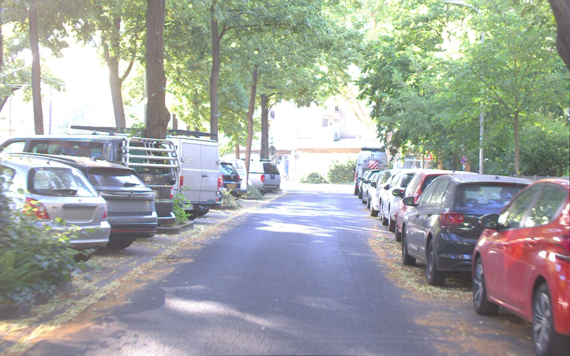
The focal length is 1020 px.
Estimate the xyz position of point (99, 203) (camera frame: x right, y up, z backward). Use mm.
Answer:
(-2546, -396, -14131)

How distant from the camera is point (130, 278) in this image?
13.5 metres

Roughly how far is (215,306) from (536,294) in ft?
12.2

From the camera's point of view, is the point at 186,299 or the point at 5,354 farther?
the point at 186,299

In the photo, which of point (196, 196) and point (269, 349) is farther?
point (196, 196)

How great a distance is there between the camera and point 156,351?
8265 millimetres

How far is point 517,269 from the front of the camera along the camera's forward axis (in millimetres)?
9211

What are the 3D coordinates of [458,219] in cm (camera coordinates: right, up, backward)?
(219, -56, -1265)

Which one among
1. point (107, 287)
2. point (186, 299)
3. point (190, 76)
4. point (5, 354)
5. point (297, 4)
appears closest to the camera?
point (5, 354)

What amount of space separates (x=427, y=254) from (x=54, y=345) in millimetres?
6833

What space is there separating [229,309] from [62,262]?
1.84 m

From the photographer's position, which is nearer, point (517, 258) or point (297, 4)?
point (517, 258)

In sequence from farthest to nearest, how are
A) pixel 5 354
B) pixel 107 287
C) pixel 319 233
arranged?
pixel 319 233, pixel 107 287, pixel 5 354

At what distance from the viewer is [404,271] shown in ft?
48.3

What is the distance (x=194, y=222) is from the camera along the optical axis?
23.0 metres

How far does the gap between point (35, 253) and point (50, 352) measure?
2.43m

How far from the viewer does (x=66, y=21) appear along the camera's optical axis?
1384 inches

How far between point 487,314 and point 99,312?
3941 mm

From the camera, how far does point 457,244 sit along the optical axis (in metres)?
12.6

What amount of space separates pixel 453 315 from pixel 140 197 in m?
7.23

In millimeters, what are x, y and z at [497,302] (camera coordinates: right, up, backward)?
(2152, -1278, -10230)

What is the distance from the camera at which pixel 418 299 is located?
1169cm

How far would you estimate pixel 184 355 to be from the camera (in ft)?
26.5
